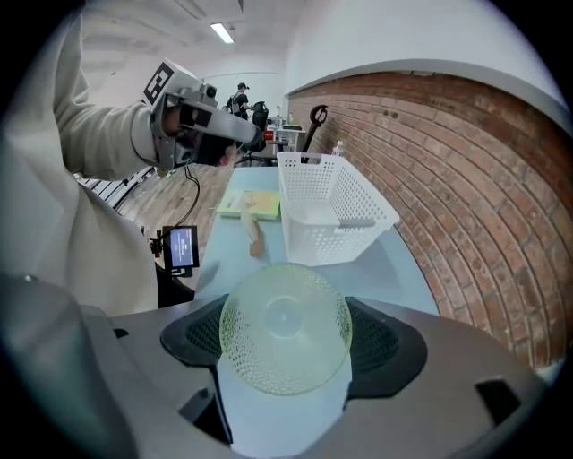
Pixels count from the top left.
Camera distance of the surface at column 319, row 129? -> The camera is separated from the surface at column 319, row 129 by 53.7 in.
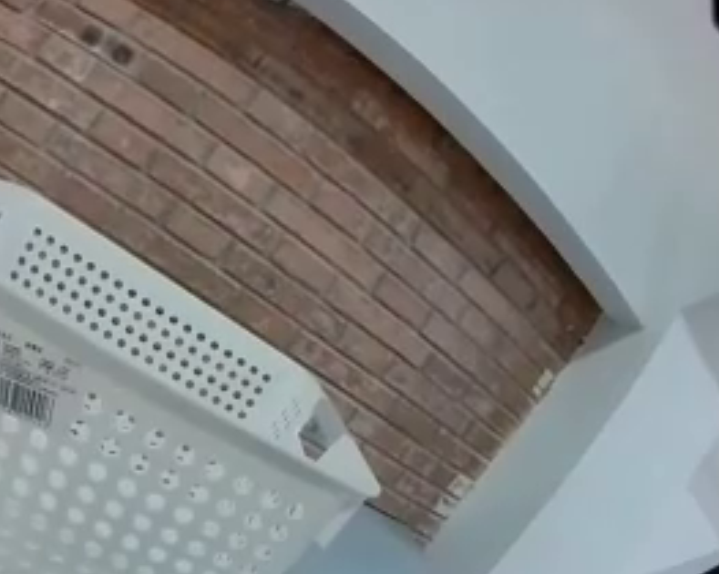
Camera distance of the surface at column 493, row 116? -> The camera is separated from the surface at column 493, row 116 by 26.0 in.
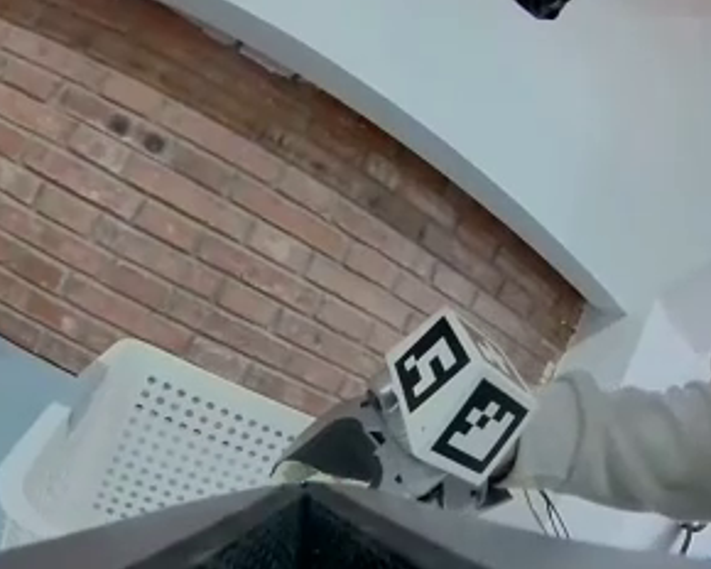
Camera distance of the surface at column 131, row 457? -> The camera is separated from the surface at column 131, row 457 by 12.2 in.
